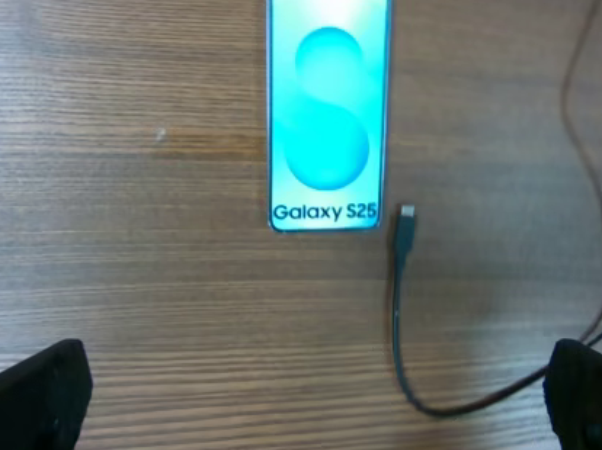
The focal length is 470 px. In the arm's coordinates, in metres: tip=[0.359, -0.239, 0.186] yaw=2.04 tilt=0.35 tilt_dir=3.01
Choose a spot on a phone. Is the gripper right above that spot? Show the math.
Phone: at (326, 13)
Spot straight below the gripper: (254, 200)
Error right in the image ≈ 0.041 m
Error up in the image ≈ 0.108 m
Image right, in the arm's axes = (cos(yaw), sin(yaw)) = (cos(2.04), sin(2.04)) = (-0.452, 0.892)
Image up, in the arm's axes = (-sin(yaw), cos(yaw)) = (-0.892, -0.452)
Move = error right * image right + error up * image up = 0.041 * (-0.452, 0.892) + 0.108 * (-0.892, -0.452) = (-0.115, -0.012) m
New position = tip + move = (0.359, -0.239) + (-0.115, -0.012) = (0.244, -0.251) m
Length of the move = sqrt((-0.115)^2 + (-0.012)^2) = 0.116 m
Lined up (within 0.02 m)? 0.116 >= 0.02, so no
